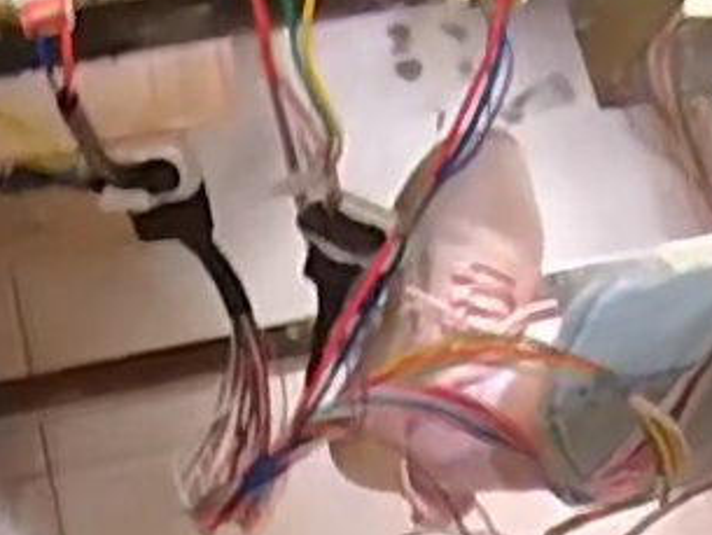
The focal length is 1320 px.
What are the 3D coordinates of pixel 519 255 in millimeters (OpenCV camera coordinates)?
(105, -8, 872)

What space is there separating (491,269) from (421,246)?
0.047 meters

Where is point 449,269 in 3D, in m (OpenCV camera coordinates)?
(0.057, 0.001, 0.833)

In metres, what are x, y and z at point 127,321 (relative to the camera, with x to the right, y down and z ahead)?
(-0.194, 0.046, 1.106)

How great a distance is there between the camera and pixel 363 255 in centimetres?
52.2

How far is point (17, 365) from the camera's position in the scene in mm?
1093

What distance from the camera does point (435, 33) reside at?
1250 mm

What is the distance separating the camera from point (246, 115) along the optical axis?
3.473 ft

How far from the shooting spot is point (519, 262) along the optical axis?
0.874 m

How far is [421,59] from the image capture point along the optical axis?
1.236 m

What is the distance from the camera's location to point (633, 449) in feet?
1.669

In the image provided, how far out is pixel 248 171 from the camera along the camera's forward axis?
3.620 ft

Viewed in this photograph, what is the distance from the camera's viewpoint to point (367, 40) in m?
1.238
